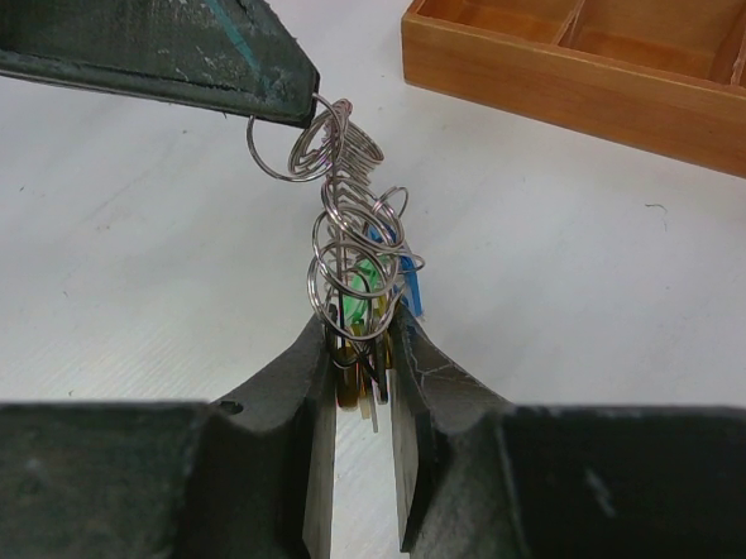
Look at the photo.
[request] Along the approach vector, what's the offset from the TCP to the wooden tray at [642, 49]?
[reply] 0.216 m forward.
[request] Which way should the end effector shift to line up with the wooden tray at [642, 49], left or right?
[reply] The answer is right.
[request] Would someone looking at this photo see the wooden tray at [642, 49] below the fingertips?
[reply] No.
